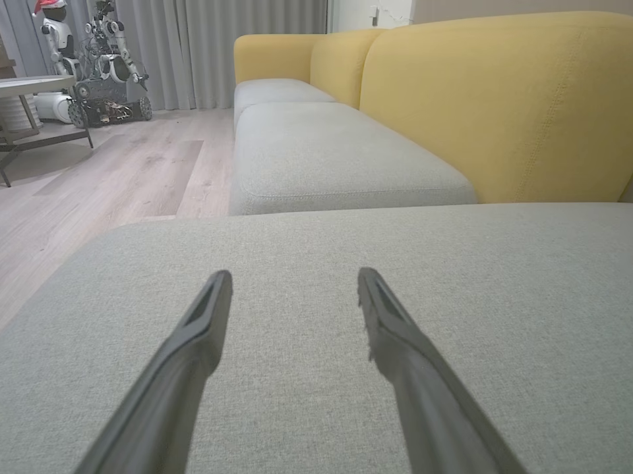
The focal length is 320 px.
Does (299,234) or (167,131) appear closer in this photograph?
(299,234)

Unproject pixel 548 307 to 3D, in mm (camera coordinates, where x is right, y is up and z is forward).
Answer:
(227, -70, 323)

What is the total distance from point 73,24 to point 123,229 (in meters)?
3.616

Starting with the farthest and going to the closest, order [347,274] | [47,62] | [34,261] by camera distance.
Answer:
[47,62] → [34,261] → [347,274]

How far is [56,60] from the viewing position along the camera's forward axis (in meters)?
2.673

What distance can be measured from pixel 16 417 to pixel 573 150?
92.7cm

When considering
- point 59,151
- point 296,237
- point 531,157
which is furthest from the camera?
point 59,151

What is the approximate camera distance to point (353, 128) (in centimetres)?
103.4

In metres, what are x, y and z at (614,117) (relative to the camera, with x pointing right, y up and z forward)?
(0.579, 0.233, 0.648)

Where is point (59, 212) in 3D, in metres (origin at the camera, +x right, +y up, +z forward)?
(-1.088, 0.105, 1.274)

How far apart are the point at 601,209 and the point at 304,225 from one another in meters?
0.513

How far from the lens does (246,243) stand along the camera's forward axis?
0.418 meters

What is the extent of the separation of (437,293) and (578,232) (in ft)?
0.913

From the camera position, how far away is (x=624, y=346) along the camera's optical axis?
287 mm

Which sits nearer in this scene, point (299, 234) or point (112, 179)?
point (299, 234)

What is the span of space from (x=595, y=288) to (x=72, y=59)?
388.1cm

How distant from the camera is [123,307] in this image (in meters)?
0.311

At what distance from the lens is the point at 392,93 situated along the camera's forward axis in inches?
49.70

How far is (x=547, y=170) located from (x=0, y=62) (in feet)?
10.710

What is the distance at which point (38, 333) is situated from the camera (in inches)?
11.25

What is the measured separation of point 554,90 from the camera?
2.077 feet

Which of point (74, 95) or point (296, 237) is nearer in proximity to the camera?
point (296, 237)

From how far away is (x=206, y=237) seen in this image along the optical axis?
17.16 inches
